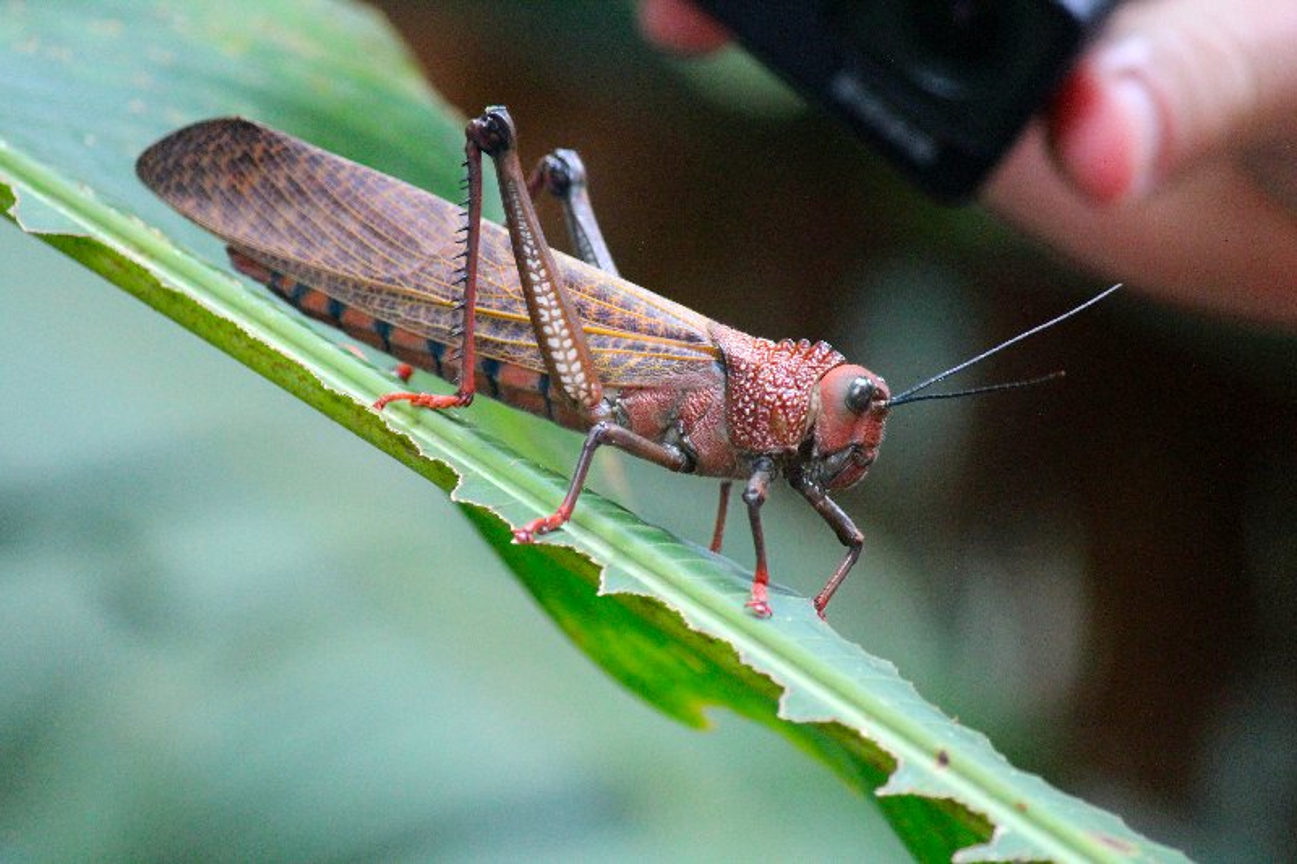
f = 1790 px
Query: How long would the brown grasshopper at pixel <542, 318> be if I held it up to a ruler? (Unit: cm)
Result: 10.5 cm
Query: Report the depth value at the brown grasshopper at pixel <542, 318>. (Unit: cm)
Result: 23.8 cm
